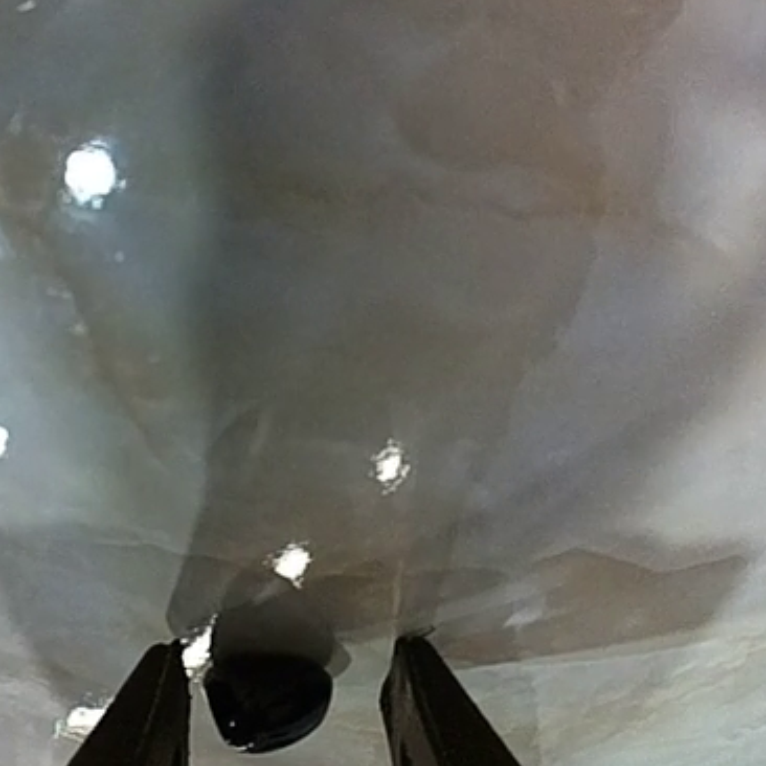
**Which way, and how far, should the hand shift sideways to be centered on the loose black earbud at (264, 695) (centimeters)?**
left 0.3 cm

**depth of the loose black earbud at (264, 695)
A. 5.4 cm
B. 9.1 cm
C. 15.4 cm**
B.

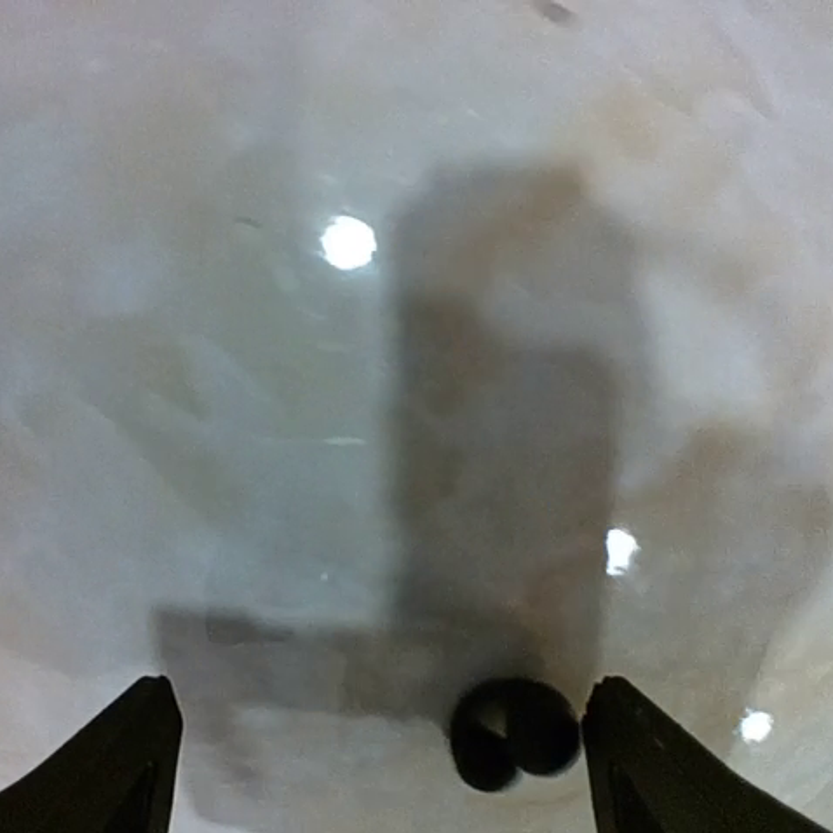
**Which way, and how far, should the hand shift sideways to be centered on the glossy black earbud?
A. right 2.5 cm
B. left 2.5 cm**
A.

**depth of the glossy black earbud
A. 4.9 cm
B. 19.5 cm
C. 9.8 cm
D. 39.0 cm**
C.

